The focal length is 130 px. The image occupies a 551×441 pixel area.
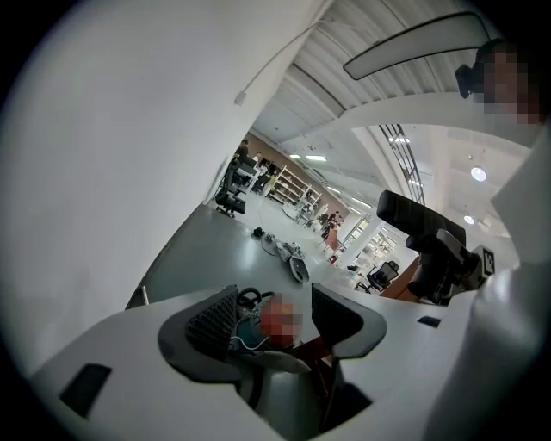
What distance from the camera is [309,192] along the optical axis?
5.392 m

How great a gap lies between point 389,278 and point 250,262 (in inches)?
135.98

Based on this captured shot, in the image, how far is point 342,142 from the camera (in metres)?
2.597

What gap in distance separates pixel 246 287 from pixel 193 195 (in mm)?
1048

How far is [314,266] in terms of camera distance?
2.620m

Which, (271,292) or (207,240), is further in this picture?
(207,240)

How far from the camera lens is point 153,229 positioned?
0.588 m

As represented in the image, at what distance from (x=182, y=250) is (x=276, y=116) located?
4.168m

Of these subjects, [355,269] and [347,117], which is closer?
[347,117]

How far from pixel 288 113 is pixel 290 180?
273.8 centimetres

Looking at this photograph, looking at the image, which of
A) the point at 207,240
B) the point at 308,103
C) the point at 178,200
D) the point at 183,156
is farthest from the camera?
the point at 308,103

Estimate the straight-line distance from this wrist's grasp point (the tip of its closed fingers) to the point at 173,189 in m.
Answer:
0.855

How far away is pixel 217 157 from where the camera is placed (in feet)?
4.355

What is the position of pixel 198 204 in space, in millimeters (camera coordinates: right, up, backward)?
(-1076, 238, -1664)

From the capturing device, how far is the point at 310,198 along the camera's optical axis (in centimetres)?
547.7

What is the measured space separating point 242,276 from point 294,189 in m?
4.739

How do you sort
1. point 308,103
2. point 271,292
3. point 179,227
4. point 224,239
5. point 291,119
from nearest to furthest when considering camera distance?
point 271,292 → point 179,227 → point 224,239 → point 308,103 → point 291,119

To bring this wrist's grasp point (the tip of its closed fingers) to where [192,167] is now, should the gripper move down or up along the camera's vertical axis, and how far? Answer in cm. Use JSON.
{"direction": "up", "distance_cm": 43.0}

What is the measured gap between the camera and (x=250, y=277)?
4.235 feet

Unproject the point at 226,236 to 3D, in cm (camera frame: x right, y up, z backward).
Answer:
(-62.8, -19.4, -162.5)

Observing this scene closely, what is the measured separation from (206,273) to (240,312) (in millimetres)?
442

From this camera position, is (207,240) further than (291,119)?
No

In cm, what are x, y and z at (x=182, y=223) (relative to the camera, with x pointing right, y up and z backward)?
(-98.4, -2.1, -122.0)

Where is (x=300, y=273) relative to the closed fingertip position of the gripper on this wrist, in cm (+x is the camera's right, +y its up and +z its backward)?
(37.6, -72.7, -174.5)

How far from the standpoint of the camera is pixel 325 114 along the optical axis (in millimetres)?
2027

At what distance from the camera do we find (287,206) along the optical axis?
5528mm

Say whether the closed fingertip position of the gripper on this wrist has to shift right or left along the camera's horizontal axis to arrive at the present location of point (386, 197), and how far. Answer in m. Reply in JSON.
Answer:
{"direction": "right", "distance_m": 0.215}
